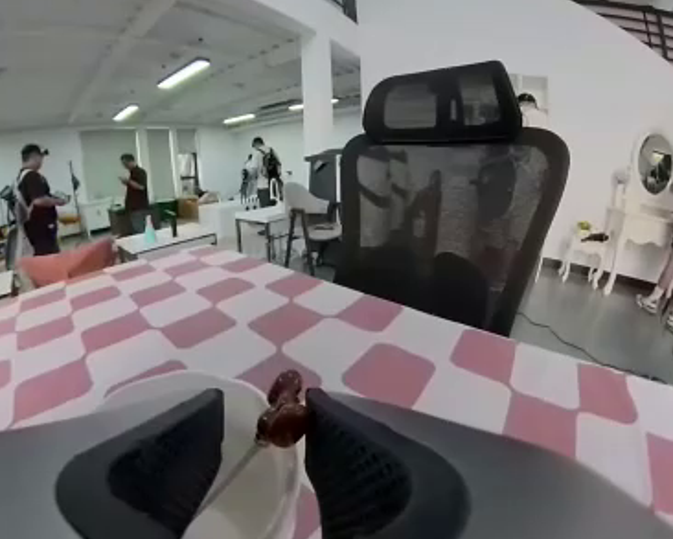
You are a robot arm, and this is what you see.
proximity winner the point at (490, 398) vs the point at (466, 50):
The point at (490, 398)
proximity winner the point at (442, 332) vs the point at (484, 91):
The point at (442, 332)
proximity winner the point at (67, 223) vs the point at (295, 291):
The point at (295, 291)
